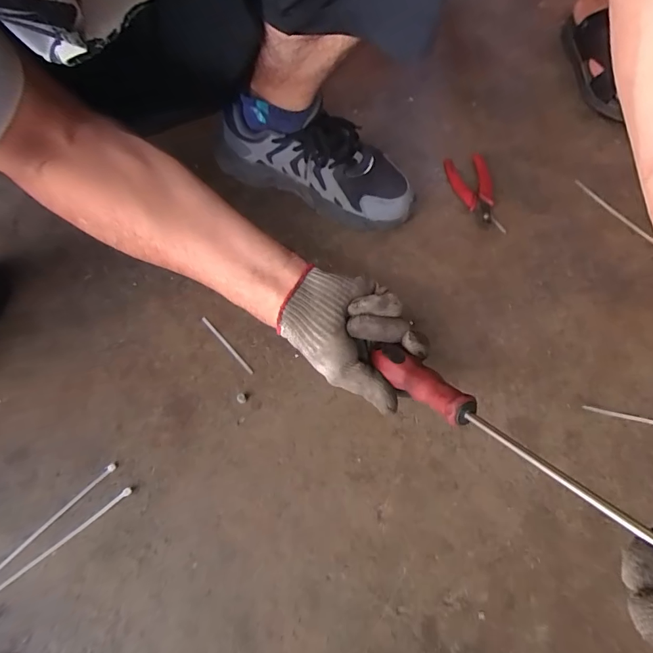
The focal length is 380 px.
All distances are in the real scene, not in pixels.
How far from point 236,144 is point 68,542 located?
1.565 feet

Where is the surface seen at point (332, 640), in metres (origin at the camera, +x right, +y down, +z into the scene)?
(0.005, 0.261, 0.320)

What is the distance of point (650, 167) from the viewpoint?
0.576ft

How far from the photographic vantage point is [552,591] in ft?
1.074

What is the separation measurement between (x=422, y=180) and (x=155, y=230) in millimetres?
380

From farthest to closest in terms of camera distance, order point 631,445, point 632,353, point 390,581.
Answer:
point 632,353
point 631,445
point 390,581

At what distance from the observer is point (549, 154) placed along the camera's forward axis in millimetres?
552

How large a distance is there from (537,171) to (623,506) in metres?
0.423

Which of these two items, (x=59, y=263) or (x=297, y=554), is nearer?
(x=297, y=554)

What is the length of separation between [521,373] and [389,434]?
0.513 ft

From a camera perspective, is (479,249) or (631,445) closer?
(631,445)

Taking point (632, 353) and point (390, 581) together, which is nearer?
point (390, 581)

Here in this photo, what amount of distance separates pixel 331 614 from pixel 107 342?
1.183ft

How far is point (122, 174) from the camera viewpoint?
11.74 inches

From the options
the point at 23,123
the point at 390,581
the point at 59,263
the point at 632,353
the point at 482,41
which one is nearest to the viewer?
the point at 23,123

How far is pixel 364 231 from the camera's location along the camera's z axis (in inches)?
19.60

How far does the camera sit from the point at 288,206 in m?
0.519

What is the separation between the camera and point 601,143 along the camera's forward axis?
0.561 meters

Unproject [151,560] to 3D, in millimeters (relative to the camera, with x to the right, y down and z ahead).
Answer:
(-158, 212, 347)

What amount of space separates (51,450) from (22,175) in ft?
0.870

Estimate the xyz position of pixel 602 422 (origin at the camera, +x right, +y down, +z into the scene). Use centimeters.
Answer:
(27.4, 9.5, 38.1)

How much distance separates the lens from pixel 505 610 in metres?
0.321

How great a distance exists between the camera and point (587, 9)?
23.83 inches
